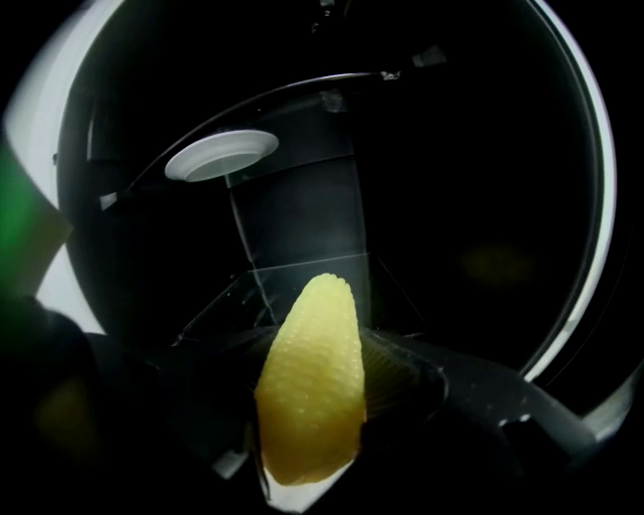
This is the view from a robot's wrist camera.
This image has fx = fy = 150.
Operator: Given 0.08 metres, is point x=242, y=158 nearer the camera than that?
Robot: No.
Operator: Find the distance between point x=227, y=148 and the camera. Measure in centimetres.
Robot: 14.7 centimetres.
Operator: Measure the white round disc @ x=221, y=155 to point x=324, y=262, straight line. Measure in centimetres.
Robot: 27.3 centimetres.
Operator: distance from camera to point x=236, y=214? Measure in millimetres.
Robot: 323 millimetres.
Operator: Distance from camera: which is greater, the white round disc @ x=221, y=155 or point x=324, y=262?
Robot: Point x=324, y=262.
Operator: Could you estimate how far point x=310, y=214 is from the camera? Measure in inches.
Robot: 12.3 inches.
